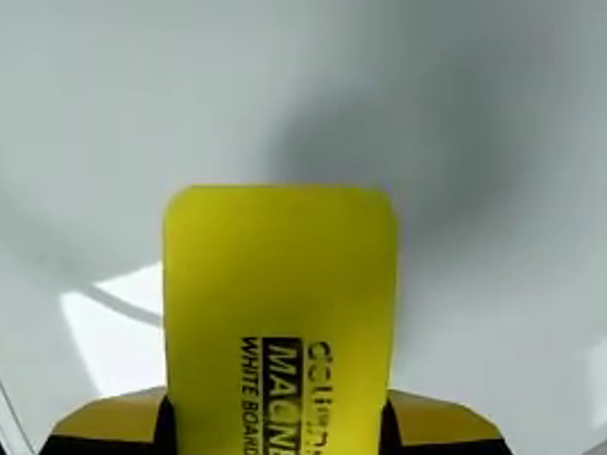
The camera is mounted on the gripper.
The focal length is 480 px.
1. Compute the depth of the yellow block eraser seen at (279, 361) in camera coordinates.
around 3.5 in
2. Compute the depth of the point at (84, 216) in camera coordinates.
around 7.2 in
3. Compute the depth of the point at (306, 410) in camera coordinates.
around 3.5 in
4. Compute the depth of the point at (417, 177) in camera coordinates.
around 7.5 in
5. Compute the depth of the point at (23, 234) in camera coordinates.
around 7.1 in
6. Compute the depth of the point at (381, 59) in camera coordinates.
around 7.3 in
